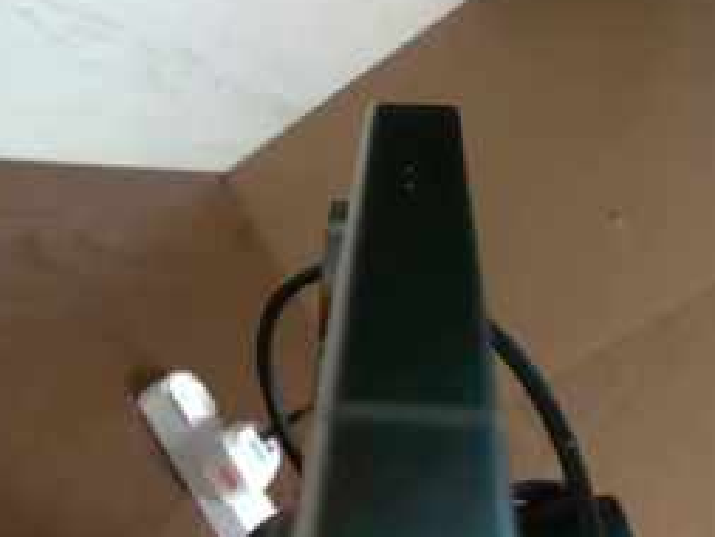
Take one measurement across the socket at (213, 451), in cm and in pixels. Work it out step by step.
True span ≈ 6.6 cm
Opposite edges: (178, 474), (254, 425)
Span in the image = √((254 − 178)² + (474 − 425)²) = 90 px
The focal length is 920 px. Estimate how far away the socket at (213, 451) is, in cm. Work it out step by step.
Depth = focal length × true span / span in the image = 920 × 6.6 / 90 = 67.5 cm
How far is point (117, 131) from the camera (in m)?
0.80
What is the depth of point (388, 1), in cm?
89.3
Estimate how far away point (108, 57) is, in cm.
65.3
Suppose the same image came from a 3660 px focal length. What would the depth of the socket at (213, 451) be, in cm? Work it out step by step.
Depth = focal length × true span / span in the image = 3660 × 6.6 / 90 = 268.4 cm
